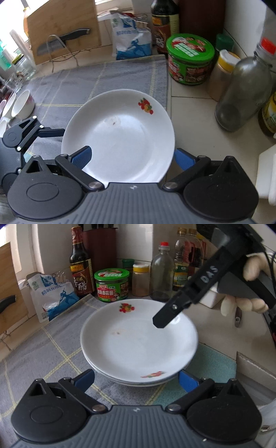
Measured from the camera, the dark vinegar bottle at column 81, row 266 is 0.310 metres away.
The z-distance from the camera to the green-lidded jar at column 111, row 284 is 0.324 metres.
The estimated depth of the grey checked cloth at column 51, row 353 from the camera is 0.220 metres.
Looking through the camera, point column 188, row 346 is about 0.164 metres away.
The camera is separated from the salt bag at column 53, row 298 by 0.293 metres.
Between point column 46, row 349 and point column 139, row 266, the nearer to the camera turns out to be point column 46, row 349.
